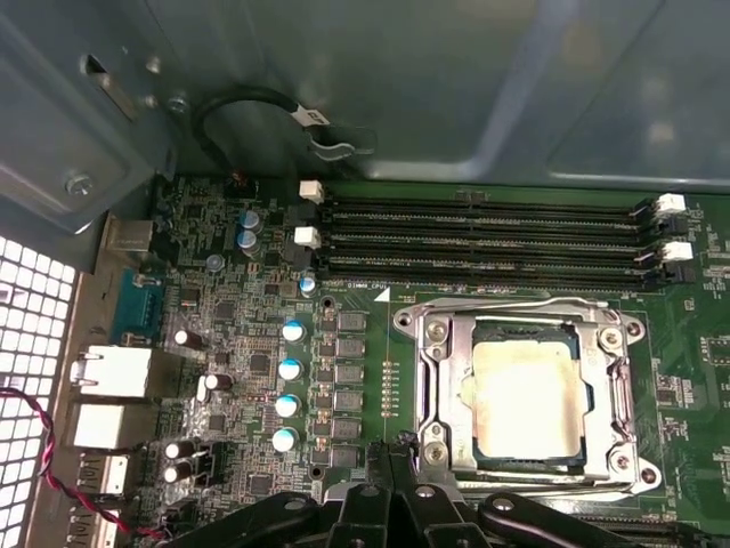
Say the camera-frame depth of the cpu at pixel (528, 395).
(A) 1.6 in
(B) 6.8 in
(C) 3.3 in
B
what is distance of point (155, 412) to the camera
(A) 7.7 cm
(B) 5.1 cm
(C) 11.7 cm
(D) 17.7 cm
D
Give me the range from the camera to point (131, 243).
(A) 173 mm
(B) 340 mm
A
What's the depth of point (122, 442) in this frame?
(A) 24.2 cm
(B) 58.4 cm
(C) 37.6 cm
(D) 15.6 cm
D
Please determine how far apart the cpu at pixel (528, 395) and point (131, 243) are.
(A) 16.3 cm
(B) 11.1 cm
A
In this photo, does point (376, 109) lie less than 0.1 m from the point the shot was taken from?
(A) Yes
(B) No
B
